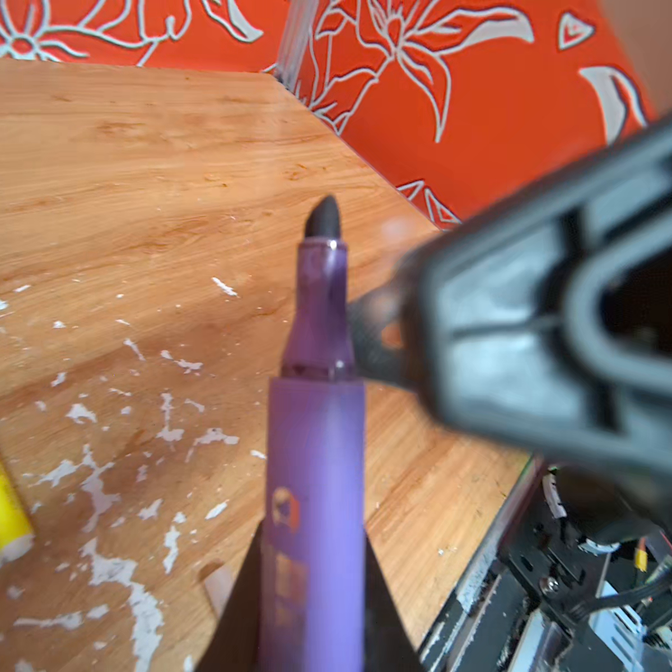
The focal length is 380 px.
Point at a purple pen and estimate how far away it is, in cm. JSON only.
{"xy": [327, 463], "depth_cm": 5.1}
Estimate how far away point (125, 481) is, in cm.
23.8
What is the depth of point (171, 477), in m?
0.249
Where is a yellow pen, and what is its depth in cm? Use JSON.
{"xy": [6, 521], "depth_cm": 19.8}
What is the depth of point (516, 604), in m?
0.280
